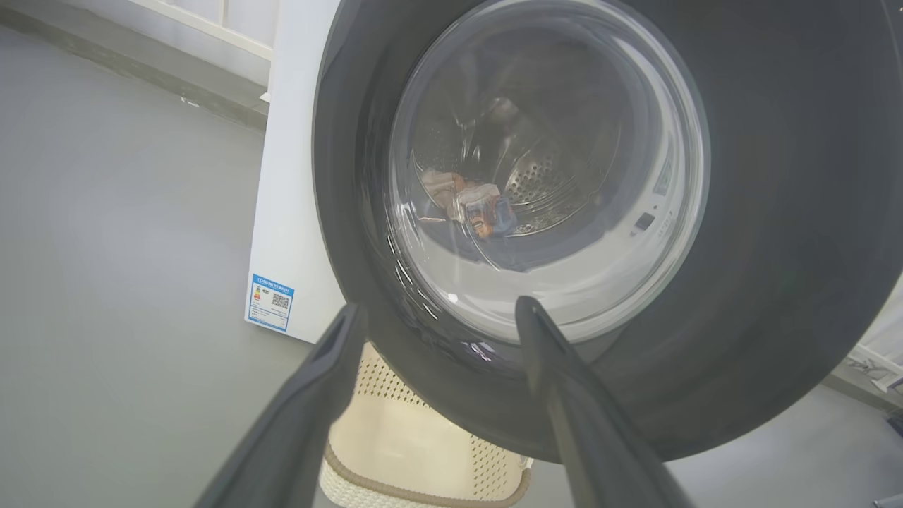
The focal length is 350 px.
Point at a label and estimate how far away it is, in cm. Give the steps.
Pixel: (271, 295)
Endpoints: (250, 299), (290, 307)
Size in the image = √((290 − 250)² + (307 − 299)²) = 41 px
Real size ≈ 7.4 cm
Depth = focal length × real size / size in the image = 350 × 7.4 / 41 = 63.2 cm
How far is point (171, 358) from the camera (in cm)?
50.5
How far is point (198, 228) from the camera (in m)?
0.709
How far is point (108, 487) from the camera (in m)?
0.366
